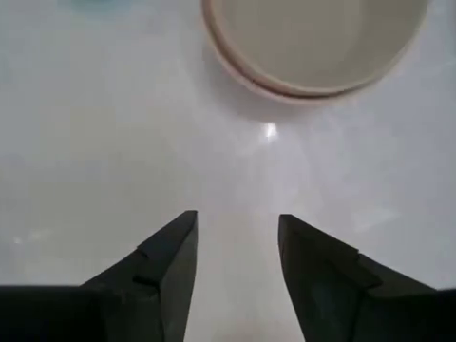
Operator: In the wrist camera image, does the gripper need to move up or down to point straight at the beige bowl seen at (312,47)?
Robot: Up, in the camera frame.
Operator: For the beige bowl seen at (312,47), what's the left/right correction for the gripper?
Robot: Around 8.4 centimetres right.
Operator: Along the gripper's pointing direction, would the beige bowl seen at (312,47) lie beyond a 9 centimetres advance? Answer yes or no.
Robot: Yes
